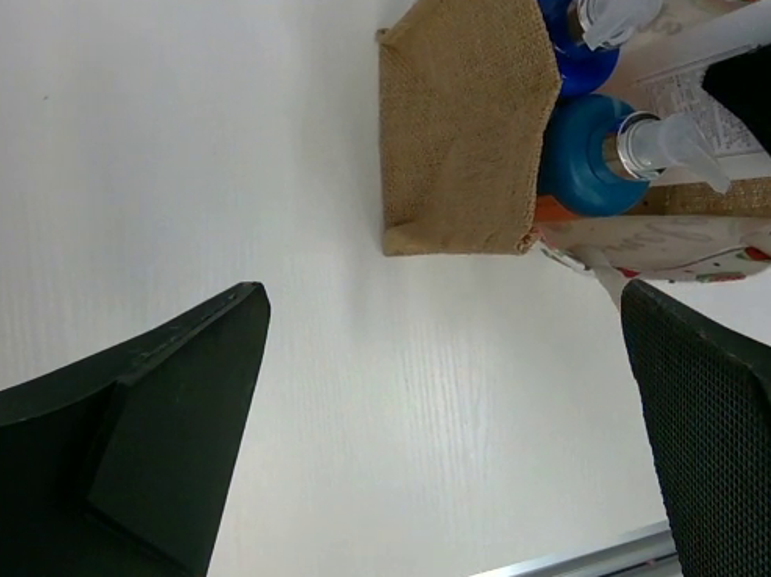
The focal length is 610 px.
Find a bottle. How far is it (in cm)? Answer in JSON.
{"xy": [606, 150], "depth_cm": 25.2}
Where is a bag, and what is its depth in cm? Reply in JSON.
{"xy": [466, 64], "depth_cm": 29.5}
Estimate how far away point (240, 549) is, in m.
0.334
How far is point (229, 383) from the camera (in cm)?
12.5
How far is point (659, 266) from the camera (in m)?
0.289
